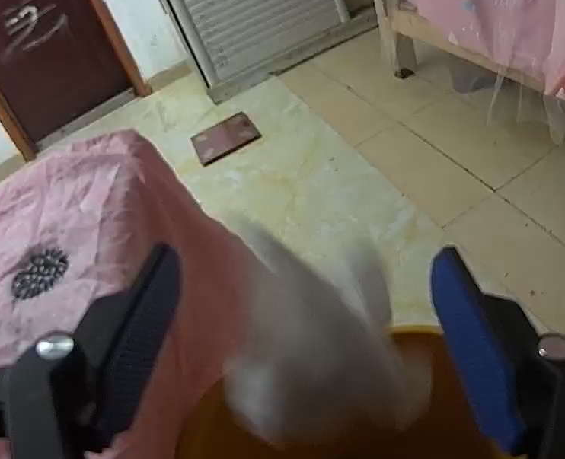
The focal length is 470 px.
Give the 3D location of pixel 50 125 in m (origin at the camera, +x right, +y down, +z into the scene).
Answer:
(-1.421, -0.575, 2.561)

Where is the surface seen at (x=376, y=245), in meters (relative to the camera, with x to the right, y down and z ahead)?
(0.246, 0.045, 1.221)

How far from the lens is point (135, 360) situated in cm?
8.8

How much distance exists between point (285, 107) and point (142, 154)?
62.56 inches

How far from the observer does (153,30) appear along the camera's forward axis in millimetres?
2405

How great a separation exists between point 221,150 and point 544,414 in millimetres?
1830

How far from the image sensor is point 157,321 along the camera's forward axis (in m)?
0.101

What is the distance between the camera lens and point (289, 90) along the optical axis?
1.999 m

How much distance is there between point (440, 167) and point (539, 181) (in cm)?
30.6

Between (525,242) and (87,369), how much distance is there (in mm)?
1145

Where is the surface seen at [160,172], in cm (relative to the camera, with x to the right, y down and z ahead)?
(-10.3, -4.6, 38.6)

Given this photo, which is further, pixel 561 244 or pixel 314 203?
pixel 314 203

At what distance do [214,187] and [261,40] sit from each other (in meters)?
0.835

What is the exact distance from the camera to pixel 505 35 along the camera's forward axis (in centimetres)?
106.7

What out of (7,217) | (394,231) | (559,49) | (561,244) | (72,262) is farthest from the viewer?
(394,231)

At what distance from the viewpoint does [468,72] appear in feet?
4.867

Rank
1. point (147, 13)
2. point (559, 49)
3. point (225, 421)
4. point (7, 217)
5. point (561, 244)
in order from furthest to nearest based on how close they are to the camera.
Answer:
point (147, 13)
point (561, 244)
point (559, 49)
point (7, 217)
point (225, 421)

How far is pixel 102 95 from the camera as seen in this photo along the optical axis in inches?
101.70

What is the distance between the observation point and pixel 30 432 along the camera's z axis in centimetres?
6.0

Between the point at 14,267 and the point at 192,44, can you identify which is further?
the point at 192,44

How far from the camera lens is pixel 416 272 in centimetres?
111.5

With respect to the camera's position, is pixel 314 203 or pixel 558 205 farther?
pixel 314 203

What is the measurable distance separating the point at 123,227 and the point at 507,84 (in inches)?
47.20
